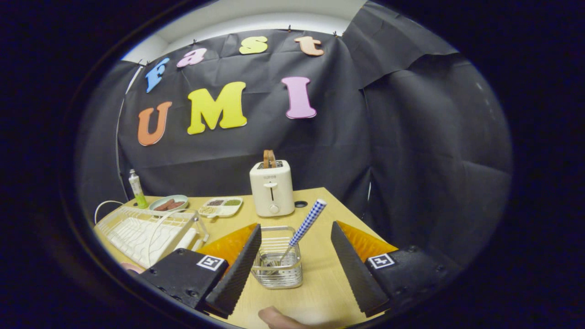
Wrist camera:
Distance of the point at (336, 147) from the lens in meters?
0.786 meters, roughly.

is the camera less than 0.3 meters away from the point at (313, 147)
no

What's the camera depth reading for the cream toaster at (272, 188) in meters?
That's 0.405 meters.

